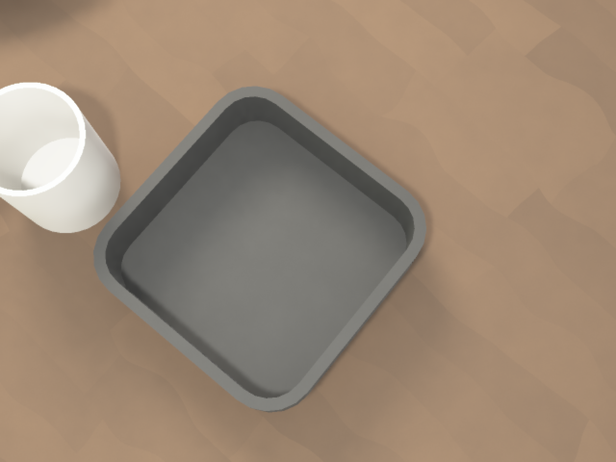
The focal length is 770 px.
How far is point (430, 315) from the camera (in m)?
0.496
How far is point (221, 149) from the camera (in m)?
0.520
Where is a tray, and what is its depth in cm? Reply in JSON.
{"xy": [261, 247], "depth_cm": 50.3}
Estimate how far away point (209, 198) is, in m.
0.512
